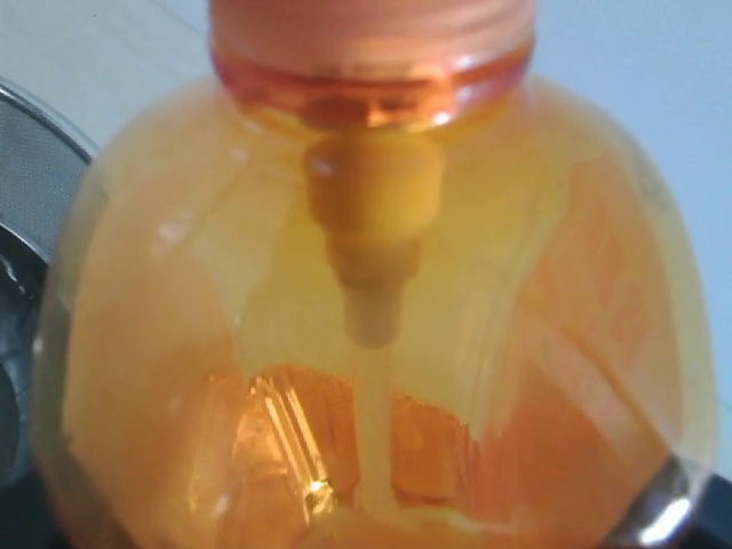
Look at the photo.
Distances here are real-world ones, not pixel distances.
Distance (pixel (580, 36), pixel (689, 30)): 5.1 cm.
distance from camera to pixel (598, 84): 31.6 cm.
spatial distance pixel (597, 95) to pixel (92, 50): 27.8 cm.
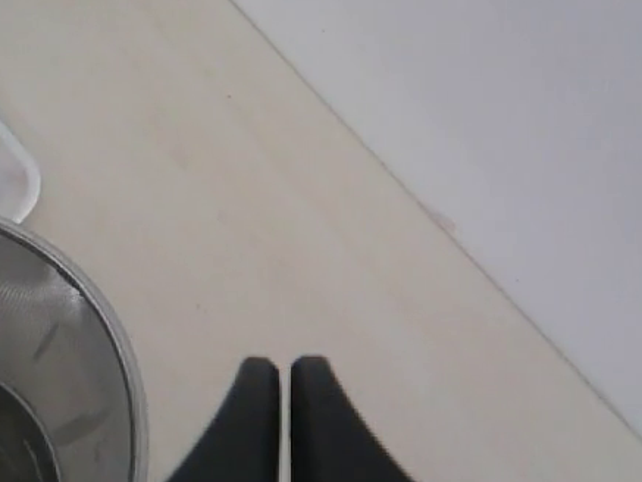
Distance (pixel (586, 466), pixel (143, 40)): 36.1 cm.
distance from camera to pixel (345, 0): 41.3 cm.
spatial distance pixel (172, 34) to pixel (345, 0): 12.4 cm.
